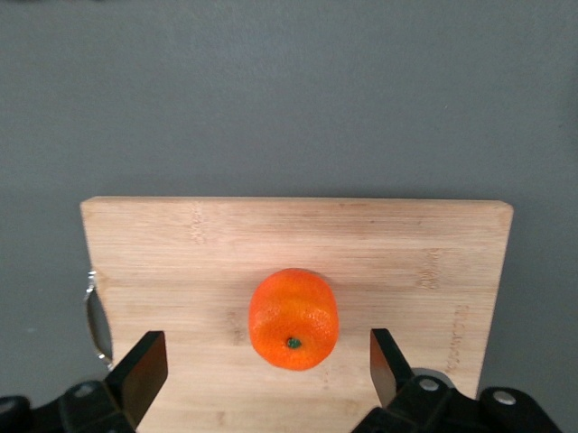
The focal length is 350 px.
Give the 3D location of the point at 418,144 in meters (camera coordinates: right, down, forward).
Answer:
(0.095, -0.057, 0.262)

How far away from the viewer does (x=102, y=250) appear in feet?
0.928

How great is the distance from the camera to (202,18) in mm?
242

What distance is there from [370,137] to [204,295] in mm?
184

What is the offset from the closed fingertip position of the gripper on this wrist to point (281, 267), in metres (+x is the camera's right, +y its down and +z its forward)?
(0.002, -0.024, 0.116)

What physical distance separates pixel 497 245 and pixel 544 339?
0.373ft

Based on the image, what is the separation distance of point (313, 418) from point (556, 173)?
293 mm

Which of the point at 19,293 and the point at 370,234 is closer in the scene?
the point at 370,234

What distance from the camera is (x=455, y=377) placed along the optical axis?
1.006ft

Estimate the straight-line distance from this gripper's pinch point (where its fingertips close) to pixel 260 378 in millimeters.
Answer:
172

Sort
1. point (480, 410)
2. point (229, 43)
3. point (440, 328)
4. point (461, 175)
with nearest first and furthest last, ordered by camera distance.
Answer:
point (480, 410) → point (229, 43) → point (461, 175) → point (440, 328)

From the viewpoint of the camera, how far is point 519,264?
11.29 inches

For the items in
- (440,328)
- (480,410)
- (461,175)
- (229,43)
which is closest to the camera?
(480,410)

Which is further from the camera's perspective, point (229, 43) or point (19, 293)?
point (19, 293)

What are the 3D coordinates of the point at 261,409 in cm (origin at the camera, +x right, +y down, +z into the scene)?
(-2.8, 17.8, 32.6)

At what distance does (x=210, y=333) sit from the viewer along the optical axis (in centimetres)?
30.3

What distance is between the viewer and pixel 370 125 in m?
0.259

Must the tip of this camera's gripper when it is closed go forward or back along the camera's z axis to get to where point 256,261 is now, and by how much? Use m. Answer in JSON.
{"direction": "forward", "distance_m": 0.116}

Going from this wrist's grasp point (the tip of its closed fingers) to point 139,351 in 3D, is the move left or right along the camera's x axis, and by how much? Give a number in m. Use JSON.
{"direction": "left", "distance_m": 0.047}

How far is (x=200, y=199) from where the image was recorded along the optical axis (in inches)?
10.71

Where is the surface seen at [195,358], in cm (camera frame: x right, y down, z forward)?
(-8.6, 12.4, 31.2)

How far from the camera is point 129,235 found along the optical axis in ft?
0.915

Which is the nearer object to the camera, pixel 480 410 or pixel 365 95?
pixel 480 410

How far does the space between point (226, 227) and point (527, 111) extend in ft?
0.786

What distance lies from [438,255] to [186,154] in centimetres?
21.1

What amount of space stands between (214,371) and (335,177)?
0.204 m

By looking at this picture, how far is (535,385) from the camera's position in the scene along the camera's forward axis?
32.1cm
